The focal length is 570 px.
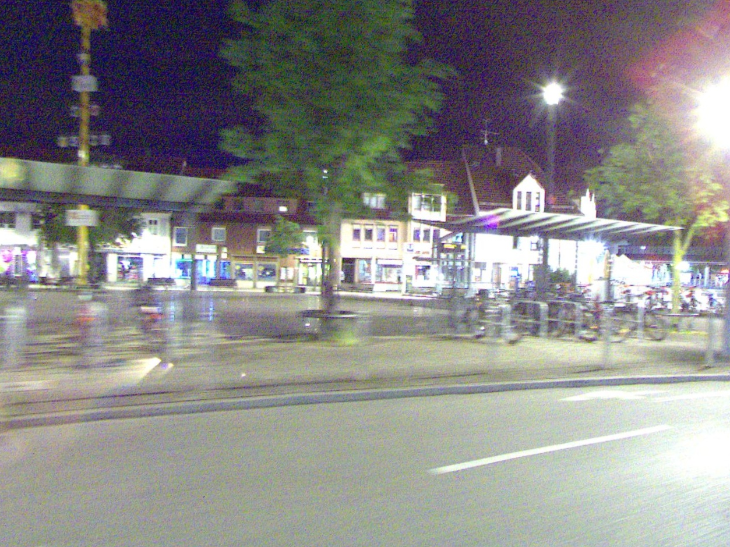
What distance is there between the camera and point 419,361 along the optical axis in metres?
8.70

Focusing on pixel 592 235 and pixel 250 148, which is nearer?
pixel 250 148

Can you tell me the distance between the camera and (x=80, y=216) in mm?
20562

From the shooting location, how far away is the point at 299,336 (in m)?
10.8

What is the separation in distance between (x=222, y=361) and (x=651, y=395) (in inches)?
226

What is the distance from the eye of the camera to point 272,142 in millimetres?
9894

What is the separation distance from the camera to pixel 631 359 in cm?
941

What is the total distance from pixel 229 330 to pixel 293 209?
135 ft

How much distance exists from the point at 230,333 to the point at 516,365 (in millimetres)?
5480

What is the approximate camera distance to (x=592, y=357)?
955cm

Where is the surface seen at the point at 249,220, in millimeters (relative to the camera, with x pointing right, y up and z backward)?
(-10315, 4506, -50806)

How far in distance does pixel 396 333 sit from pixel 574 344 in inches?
138

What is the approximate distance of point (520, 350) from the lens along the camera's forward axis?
993 cm

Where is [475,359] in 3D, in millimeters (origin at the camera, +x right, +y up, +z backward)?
(1711, -1293, -9004)

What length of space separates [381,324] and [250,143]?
5.69 m

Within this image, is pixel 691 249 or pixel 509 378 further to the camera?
pixel 691 249

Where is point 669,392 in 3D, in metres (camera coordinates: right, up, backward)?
(3.96, -1.49, -7.57)

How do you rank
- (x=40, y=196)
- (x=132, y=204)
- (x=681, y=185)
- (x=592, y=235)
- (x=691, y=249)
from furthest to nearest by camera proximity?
(x=691, y=249)
(x=681, y=185)
(x=592, y=235)
(x=132, y=204)
(x=40, y=196)

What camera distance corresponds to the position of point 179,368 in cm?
759

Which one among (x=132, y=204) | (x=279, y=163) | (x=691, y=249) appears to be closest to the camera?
(x=132, y=204)

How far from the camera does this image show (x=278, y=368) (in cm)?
798

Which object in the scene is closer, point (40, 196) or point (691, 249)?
point (40, 196)

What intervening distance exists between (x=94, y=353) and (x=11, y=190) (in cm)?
267
